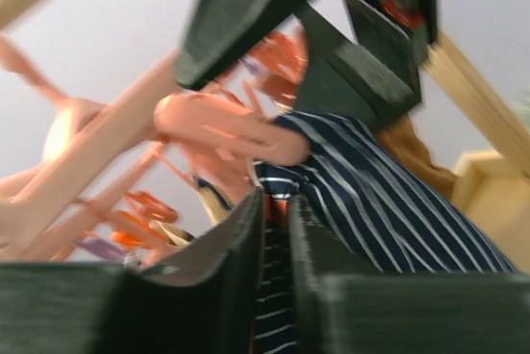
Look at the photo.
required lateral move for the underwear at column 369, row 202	Right
